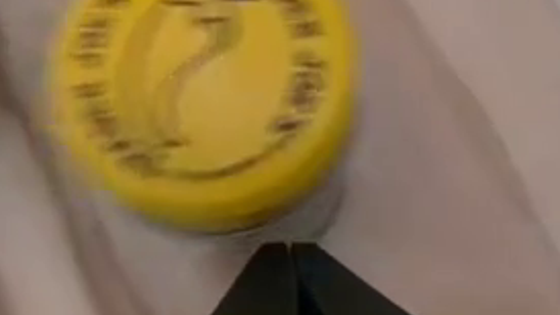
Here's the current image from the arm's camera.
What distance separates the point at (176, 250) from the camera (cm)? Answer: 20.7cm
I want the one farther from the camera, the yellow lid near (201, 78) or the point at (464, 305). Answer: the point at (464, 305)
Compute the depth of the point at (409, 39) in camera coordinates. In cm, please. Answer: 21.5cm
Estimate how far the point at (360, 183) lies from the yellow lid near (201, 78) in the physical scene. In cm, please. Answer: 11.5cm
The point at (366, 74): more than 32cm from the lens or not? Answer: no
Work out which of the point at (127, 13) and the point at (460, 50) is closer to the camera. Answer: the point at (127, 13)
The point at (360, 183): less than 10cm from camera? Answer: no
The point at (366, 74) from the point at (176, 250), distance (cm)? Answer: 8.2cm
